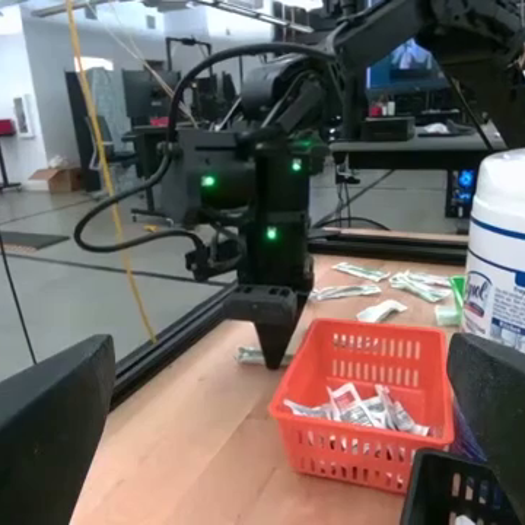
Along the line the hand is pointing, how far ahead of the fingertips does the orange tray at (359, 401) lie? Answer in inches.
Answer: 8.4in
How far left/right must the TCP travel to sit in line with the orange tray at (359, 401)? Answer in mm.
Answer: 85mm to the right
